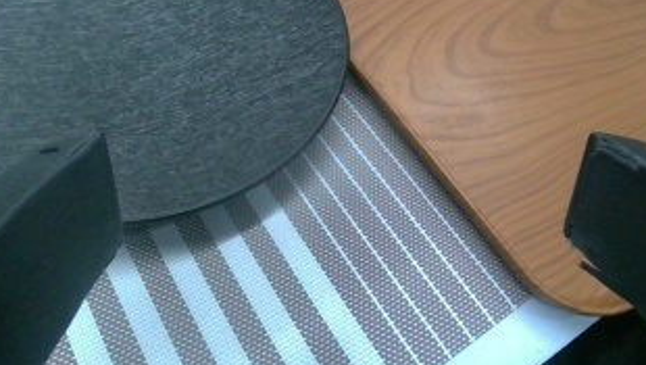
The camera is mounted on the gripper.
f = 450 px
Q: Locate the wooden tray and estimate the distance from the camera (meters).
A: [540, 74], 0.258 m
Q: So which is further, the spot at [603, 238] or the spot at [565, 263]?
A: The spot at [565, 263].
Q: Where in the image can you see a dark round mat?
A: [134, 65]
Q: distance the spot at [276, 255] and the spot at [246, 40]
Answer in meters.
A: 0.118 m.
